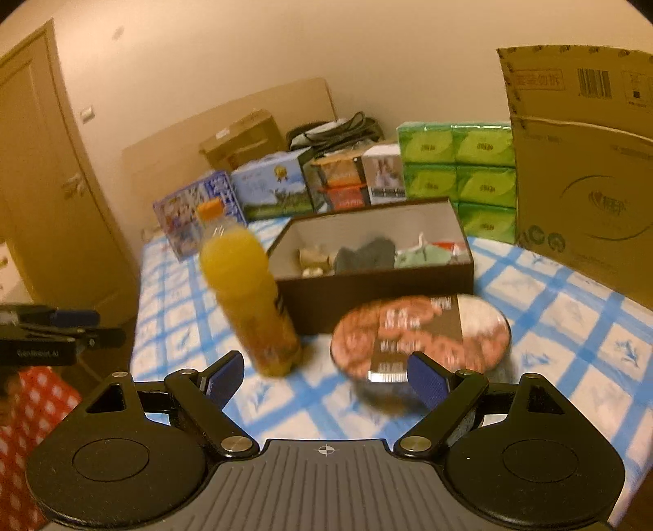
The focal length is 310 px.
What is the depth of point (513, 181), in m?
0.49
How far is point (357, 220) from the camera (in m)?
0.63
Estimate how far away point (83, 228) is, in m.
1.42
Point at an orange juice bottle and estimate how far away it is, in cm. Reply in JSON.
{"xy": [232, 257], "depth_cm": 35.9}
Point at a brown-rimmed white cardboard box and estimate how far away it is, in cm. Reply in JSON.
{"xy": [316, 301], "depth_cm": 45.7}
